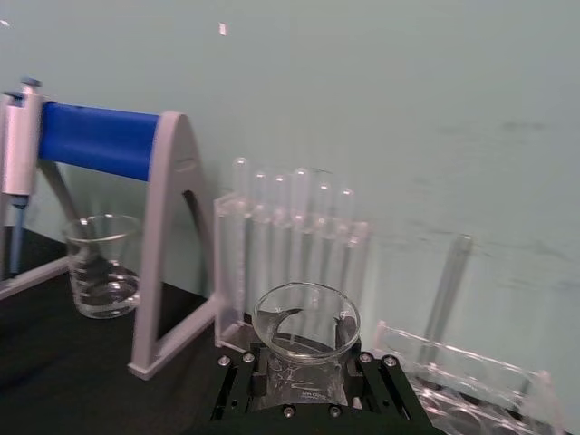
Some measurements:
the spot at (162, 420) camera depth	33 cm
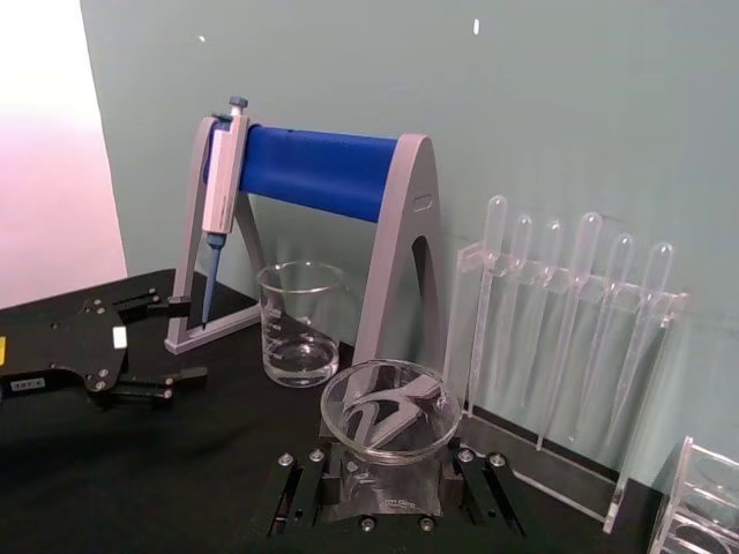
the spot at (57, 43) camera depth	80 cm
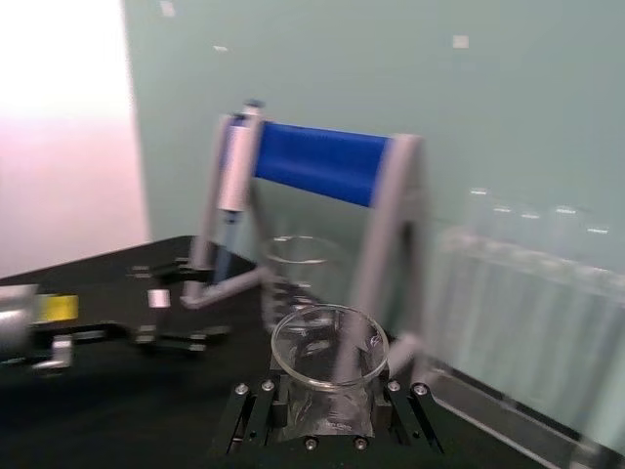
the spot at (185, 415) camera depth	38 cm
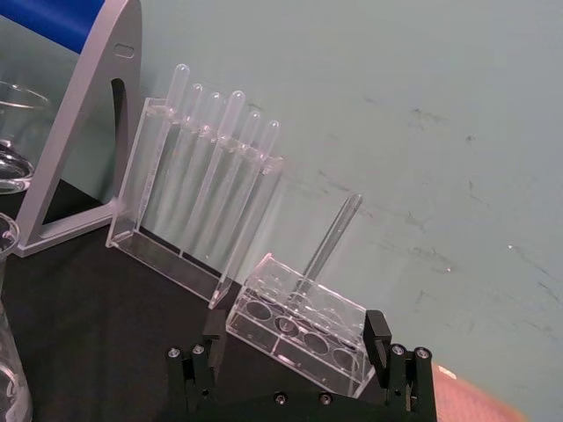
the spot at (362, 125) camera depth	36 cm
